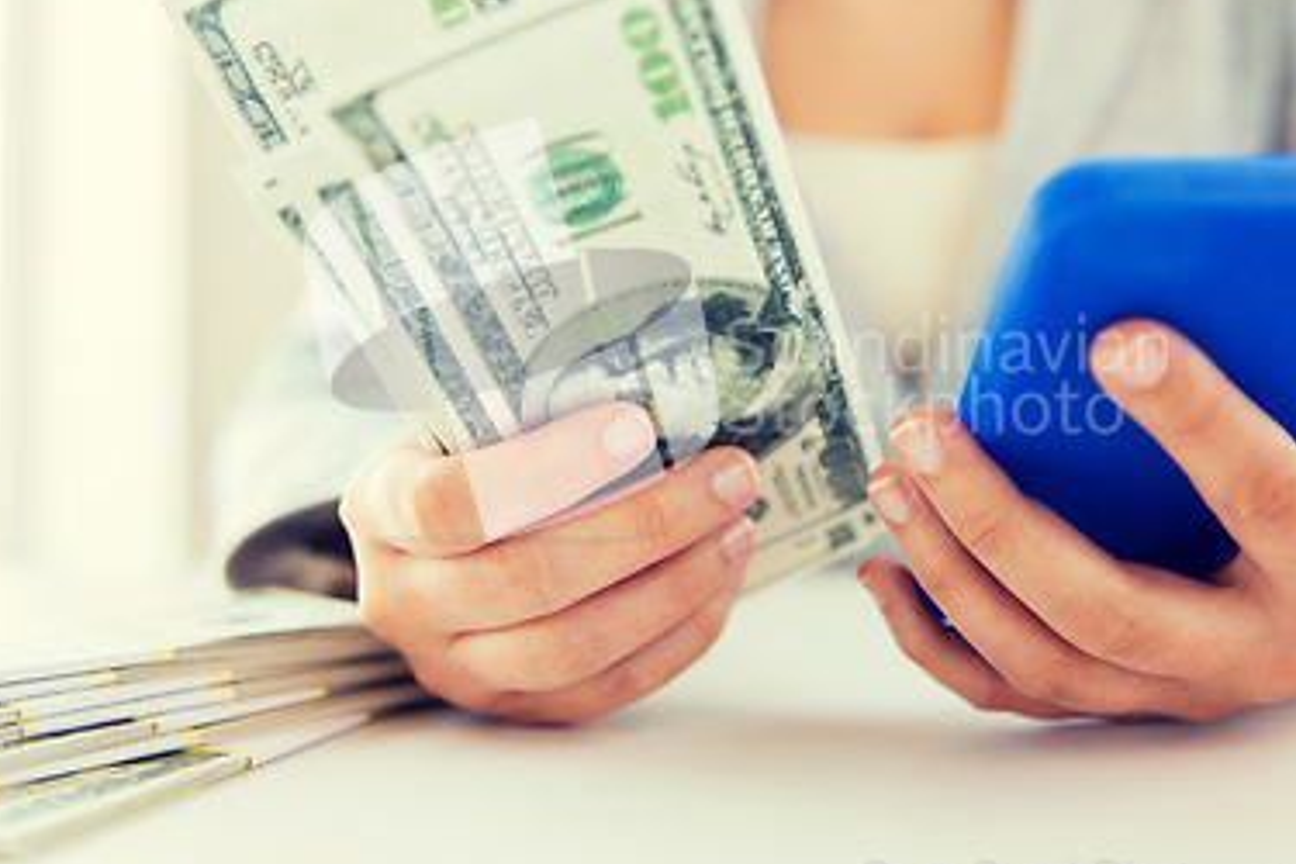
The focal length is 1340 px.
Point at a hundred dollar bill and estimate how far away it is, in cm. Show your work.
Pixel: (630, 229)
Opposite edges: (478, 29), (858, 540)
Apparent span = √((858 - 478)² + (540 - 29)²) = 637 px
True span ≈ 13.2 cm
Distance from the camera = focal length · true span / apparent span = 1340 · 13.2 / 637 = 27.8 cm
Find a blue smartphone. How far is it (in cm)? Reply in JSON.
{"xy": [1204, 281], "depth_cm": 22.6}
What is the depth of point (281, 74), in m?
0.313
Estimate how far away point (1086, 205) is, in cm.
21.8
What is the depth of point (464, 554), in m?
0.284
